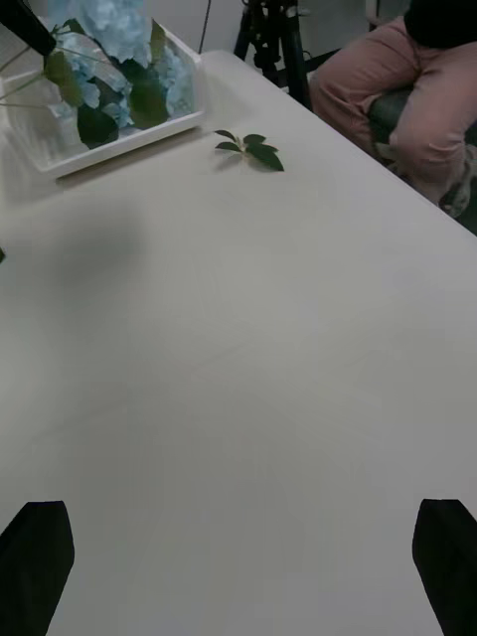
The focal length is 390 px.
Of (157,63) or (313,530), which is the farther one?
(157,63)

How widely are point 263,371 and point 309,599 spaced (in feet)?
0.699

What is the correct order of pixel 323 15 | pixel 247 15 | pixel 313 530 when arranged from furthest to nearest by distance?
pixel 323 15 → pixel 247 15 → pixel 313 530

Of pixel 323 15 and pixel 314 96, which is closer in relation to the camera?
pixel 314 96

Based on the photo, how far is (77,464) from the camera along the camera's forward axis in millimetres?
406

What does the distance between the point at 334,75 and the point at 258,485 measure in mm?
1202

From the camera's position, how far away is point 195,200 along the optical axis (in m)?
0.647

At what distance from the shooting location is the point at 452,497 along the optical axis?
33.8 centimetres

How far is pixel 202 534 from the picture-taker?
350 millimetres

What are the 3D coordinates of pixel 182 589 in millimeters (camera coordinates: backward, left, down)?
(-327, 43, 229)

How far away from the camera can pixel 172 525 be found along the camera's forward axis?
358mm

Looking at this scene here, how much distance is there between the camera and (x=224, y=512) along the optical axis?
0.358 metres

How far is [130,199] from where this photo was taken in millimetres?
676

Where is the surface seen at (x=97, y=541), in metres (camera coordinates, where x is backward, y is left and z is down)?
(-0.359, 0.126, 0.206)

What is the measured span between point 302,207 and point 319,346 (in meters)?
0.252

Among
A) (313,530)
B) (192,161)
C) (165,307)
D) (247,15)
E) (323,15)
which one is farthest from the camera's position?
(323,15)

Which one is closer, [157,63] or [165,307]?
[165,307]

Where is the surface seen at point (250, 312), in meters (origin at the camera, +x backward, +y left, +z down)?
(-0.491, -0.022, -0.009)

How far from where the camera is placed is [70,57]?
70.0 centimetres

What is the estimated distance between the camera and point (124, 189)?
69.8 cm

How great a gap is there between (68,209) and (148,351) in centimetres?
36.7

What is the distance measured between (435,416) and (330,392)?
103 millimetres

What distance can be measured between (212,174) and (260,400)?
440 millimetres
